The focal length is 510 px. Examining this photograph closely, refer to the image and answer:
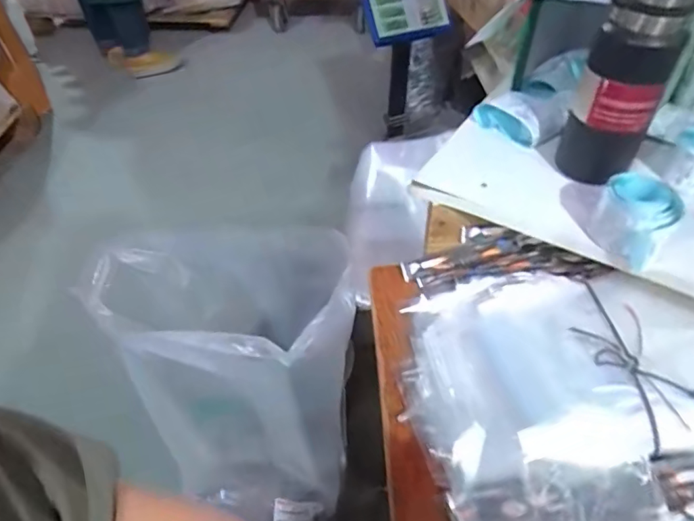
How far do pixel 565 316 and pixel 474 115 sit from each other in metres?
0.296

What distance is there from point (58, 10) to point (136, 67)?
51.3 cm

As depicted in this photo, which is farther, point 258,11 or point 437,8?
point 258,11

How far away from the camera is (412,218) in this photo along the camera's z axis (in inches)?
39.14

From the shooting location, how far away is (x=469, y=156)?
2.178 ft

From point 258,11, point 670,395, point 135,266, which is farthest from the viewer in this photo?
point 258,11

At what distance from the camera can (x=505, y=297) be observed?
578 mm

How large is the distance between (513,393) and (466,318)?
93 mm

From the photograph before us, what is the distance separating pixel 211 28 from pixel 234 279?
6.430ft

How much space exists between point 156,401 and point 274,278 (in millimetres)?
248

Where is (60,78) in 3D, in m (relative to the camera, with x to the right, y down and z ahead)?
(-1.180, -0.748, 2.065)

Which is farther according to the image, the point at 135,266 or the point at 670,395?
the point at 135,266

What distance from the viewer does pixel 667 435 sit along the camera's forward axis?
488mm

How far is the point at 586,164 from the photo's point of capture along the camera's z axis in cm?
61.9

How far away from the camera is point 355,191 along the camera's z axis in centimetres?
114.4

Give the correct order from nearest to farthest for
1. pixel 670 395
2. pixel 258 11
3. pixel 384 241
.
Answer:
pixel 670 395 < pixel 384 241 < pixel 258 11

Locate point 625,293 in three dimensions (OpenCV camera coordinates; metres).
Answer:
(0.299, 0.036, 0.569)

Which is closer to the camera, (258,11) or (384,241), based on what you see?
(384,241)

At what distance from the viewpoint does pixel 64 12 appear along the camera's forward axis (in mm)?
2216

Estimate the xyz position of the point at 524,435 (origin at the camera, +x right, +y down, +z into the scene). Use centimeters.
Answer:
(16.9, 16.7, 50.0)

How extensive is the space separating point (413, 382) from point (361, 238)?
0.551m

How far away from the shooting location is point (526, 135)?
25.85 inches

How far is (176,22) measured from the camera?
2203mm
